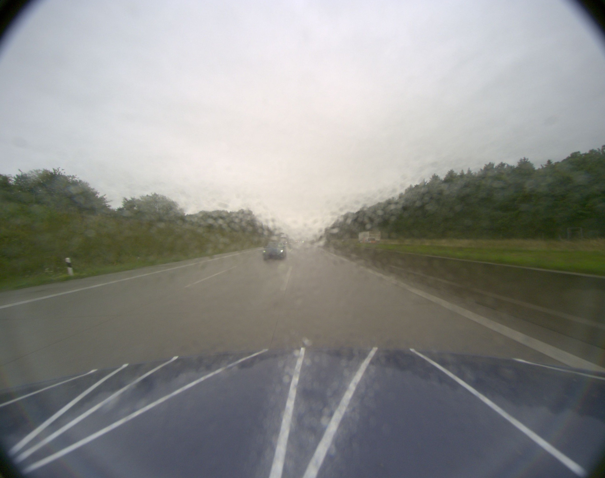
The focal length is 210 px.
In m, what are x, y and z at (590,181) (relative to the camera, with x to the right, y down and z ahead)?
(33.69, -6.98, 24.97)

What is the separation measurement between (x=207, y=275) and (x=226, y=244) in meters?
36.7

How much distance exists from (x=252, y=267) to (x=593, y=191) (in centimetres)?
3848

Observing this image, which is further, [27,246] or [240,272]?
[27,246]

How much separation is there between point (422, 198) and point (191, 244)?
79.8 metres

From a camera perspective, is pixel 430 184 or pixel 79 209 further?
pixel 430 184

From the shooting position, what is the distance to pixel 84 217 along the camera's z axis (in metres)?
22.6

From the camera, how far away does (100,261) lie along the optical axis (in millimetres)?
15670

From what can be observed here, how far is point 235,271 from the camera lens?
38.5ft

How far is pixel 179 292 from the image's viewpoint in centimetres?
734

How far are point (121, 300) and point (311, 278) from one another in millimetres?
6398

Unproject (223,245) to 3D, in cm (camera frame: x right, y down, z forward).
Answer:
(-1594, 90, 4250)

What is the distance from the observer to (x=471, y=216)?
50.5 m

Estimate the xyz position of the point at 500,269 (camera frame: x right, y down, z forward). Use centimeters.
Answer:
(415, 60, 447)

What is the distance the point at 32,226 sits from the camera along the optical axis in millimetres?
16059

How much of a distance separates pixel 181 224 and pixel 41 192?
20.6 metres

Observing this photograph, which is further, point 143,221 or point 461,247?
point 143,221

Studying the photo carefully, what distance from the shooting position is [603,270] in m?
4.09

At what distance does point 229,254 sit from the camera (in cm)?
2587

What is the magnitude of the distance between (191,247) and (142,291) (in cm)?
2531

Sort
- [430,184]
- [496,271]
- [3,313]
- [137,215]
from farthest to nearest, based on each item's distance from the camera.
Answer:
[430,184], [137,215], [3,313], [496,271]

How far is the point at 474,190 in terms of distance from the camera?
5778 centimetres

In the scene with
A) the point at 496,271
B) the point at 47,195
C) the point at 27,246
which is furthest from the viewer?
the point at 47,195
